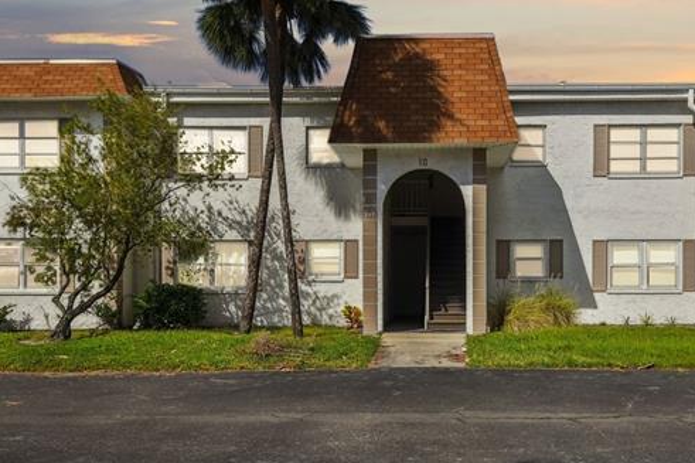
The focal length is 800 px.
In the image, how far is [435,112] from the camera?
66.4ft

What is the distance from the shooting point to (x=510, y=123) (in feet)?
64.2

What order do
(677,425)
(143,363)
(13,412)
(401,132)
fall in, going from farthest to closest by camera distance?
(401,132), (143,363), (13,412), (677,425)

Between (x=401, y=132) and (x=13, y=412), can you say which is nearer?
(x=13, y=412)

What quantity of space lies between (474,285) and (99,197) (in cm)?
930

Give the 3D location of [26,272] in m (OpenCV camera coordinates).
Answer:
(-8.81, 1.18, 23.07)

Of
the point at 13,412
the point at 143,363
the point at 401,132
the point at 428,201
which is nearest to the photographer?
the point at 13,412

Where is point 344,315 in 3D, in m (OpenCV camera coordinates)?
(-0.03, 2.31, 21.94)

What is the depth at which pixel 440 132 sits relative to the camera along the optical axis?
19.9m

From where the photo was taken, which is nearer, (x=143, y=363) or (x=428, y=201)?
(x=143, y=363)

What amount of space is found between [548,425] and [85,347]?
11.3 meters

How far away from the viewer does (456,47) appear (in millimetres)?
21224

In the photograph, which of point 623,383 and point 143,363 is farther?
point 143,363

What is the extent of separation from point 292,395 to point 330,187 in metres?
10.0

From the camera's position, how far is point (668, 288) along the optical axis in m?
21.9

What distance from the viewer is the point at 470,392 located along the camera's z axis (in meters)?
13.3

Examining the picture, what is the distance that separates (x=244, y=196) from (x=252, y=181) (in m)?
0.46

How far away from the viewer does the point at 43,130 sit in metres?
23.2

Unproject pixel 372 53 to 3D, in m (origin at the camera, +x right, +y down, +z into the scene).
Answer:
(0.73, -4.69, 21.41)

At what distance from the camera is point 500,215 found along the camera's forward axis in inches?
879

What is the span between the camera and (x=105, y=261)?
67.0 feet

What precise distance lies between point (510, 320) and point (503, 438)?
10.8 m

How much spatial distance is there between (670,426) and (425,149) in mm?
11131
